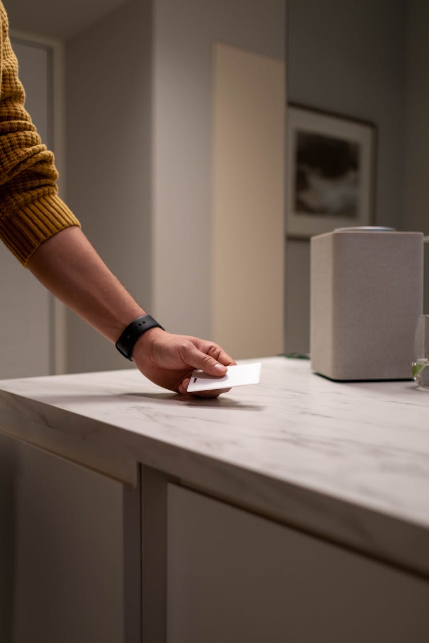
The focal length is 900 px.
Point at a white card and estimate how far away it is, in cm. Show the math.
Pixel: (227, 379)
Edge pixels: (187, 385), (259, 371)
Size in the image = √((259 - 187)² + (385 - 371)²) = 73 px
True size ≈ 8.4 cm
Distance from the camera = focal length × true size / size in the image = 900 × 8.4 / 73 = 103.6 cm
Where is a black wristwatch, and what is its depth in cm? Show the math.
Pixel: (135, 334)
Edge pixels: (119, 351), (151, 317)
Size in the image = √((151 - 119)² + (351 - 317)²) = 47 px
True size ≈ 5.9 cm
Distance from the camera = focal length × true size / size in the image = 900 × 5.9 / 47 = 113.0 cm
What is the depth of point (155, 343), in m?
1.094
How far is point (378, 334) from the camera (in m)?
1.206
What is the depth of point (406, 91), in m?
1.399
